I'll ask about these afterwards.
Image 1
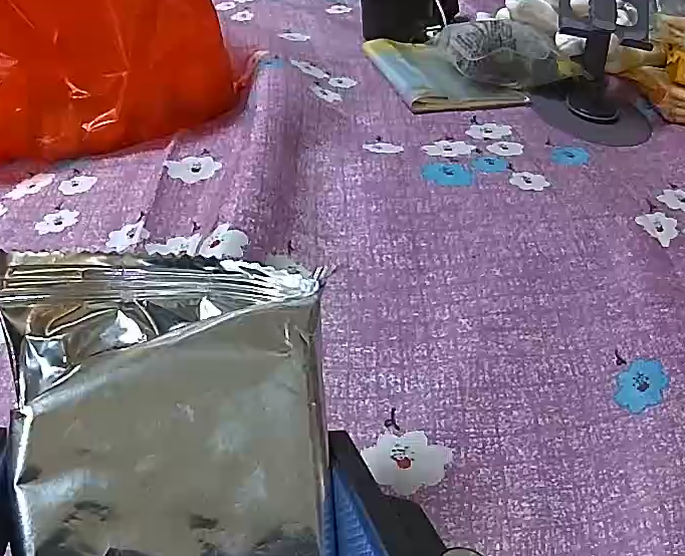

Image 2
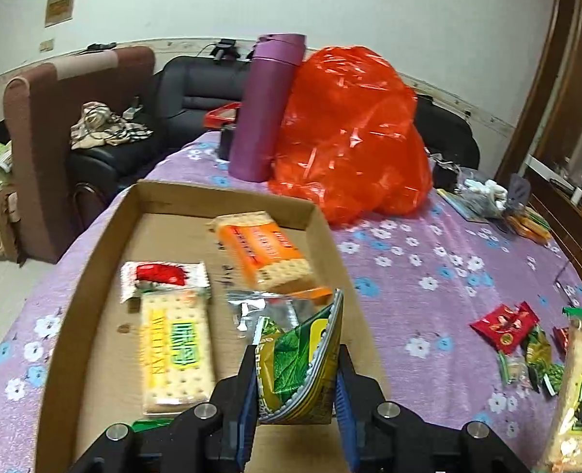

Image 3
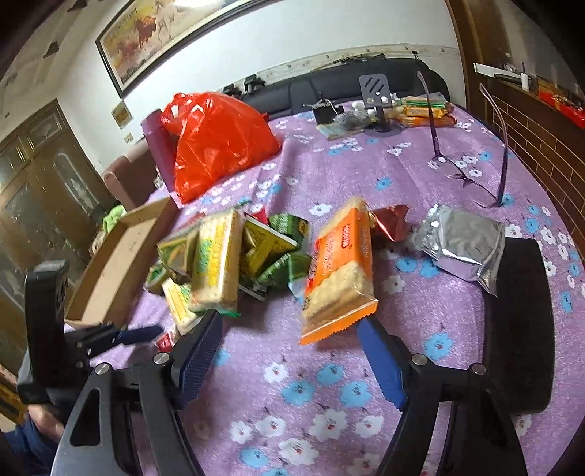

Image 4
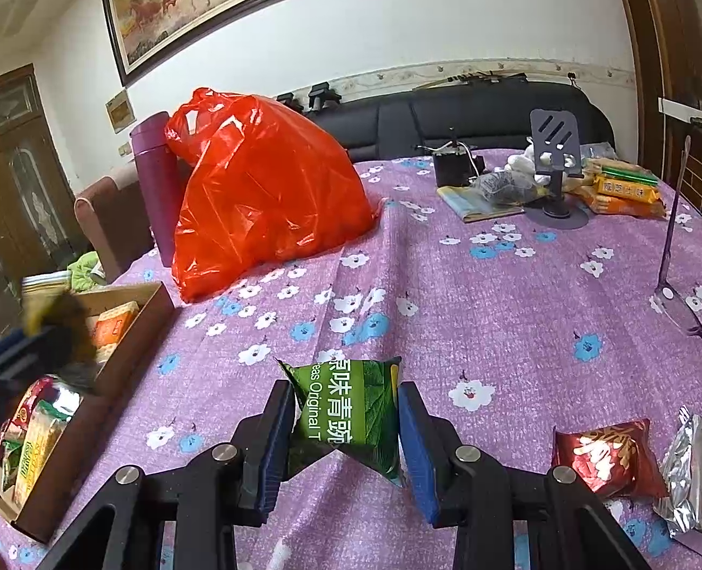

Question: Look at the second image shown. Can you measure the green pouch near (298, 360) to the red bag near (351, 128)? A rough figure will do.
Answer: 319mm

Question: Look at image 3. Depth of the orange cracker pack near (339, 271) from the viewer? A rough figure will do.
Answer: 147mm

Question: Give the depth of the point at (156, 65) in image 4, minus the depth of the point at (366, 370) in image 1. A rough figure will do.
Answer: 1348mm

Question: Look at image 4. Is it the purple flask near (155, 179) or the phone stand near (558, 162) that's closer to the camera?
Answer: the phone stand

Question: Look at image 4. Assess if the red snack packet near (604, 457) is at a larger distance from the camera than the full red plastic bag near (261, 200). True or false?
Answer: false

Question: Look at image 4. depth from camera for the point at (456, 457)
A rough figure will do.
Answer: 75mm

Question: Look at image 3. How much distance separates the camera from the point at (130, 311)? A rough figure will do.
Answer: 270mm

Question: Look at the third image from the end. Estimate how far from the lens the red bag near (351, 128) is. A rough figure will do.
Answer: 353mm

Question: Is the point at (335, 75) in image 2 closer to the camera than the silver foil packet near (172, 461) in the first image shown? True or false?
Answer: false

